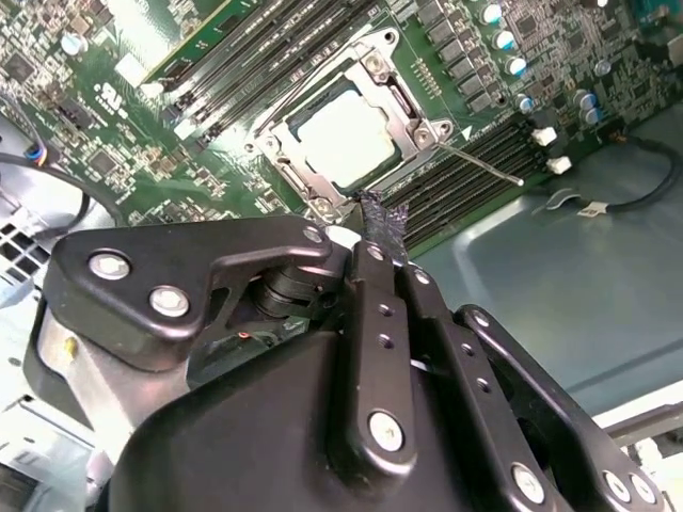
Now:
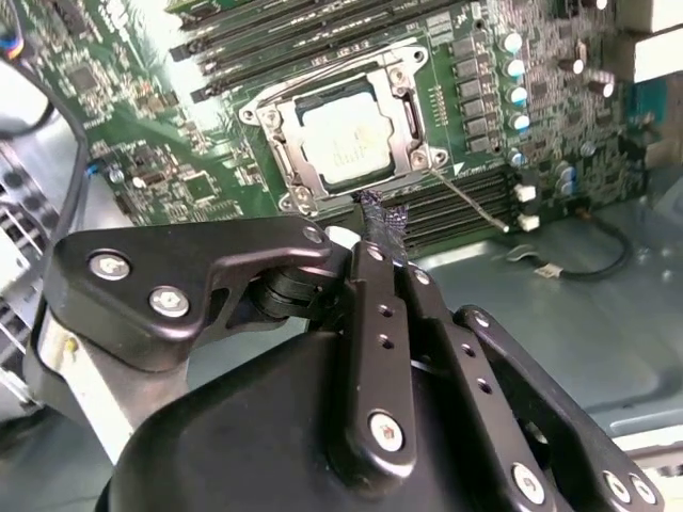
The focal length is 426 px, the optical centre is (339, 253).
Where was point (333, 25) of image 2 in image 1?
[298, 37]
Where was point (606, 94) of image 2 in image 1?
[602, 4]
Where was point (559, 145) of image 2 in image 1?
[569, 74]
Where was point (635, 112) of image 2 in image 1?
[644, 11]
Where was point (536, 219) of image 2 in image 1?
[565, 159]
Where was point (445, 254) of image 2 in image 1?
[483, 221]
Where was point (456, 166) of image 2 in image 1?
[464, 132]
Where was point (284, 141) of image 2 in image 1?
[288, 161]
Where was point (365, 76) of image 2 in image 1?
[343, 75]
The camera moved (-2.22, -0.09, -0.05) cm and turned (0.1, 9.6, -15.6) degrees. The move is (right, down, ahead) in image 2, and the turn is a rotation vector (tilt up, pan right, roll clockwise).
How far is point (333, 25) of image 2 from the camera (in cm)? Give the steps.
Match in image 1: (298, 37)
Lens distortion: small
Without the rotation = (298, 37) rotated by (-0.1, -9.6, 15.6) degrees = (287, 21)
Disparity in x = 287 − 333 = -46 px
Pixels from centre = 287 − 339 = -52 px
Depth = (focal length × move right − pixels from centre × move ahead) / disparity = (426 × (-2.22) − (-52) × (-0.05)) / (-46) = (-945.72 − 2.6) / (-46) = -948.32 / (-46) = 20.6 cm
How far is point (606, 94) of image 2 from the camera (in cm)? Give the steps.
Match in image 1: (602, 4)
Lens distortion: small
Without the rotation = (602, 4) rotated by (-0.1, -9.6, 15.6) degrees = (562, 91)
Disparity in x = 562 − 606 = -44 px
Pixels from centre = 562 − 339 = 223 px
Depth = (focal length × move right − pixels from centre × move ahead) / disparity = (426 × (-2.22) − 223 × (-0.05)) / (-44) = (-945.72 − (-11.15)) / (-44) = -934.57 / (-44) = 21.2 cm
